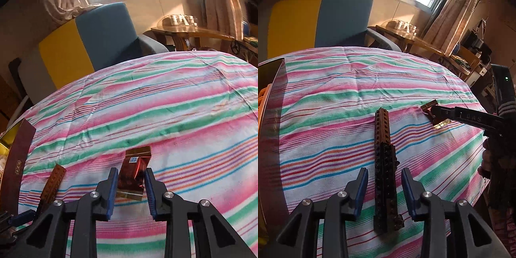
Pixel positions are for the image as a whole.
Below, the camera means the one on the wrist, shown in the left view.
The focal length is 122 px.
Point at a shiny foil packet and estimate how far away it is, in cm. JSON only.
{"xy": [134, 174], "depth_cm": 11.5}
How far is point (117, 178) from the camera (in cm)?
11.2
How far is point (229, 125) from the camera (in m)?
0.133
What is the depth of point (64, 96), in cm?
32.6
